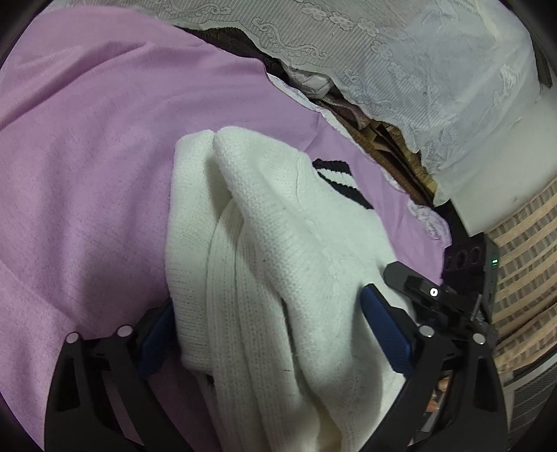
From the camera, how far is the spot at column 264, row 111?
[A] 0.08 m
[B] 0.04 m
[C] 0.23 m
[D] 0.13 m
C
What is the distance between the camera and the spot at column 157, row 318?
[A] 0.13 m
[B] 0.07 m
B
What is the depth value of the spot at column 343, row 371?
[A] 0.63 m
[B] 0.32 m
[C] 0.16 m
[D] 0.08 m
D
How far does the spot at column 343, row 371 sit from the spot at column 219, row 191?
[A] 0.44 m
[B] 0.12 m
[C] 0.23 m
B
